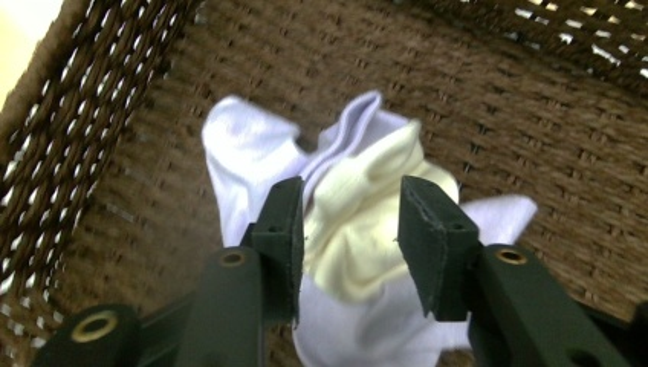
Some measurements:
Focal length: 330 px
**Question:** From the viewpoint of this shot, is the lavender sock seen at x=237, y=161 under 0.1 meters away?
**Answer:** no

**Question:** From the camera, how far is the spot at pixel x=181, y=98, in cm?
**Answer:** 20.0 centimeters

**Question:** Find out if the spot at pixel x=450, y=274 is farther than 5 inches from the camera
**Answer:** no

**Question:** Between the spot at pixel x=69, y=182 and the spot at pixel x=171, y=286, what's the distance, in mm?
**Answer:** 78 millimeters

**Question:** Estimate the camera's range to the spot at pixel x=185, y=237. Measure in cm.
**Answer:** 18.8 centimeters

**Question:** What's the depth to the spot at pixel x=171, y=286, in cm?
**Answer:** 18.5 centimeters

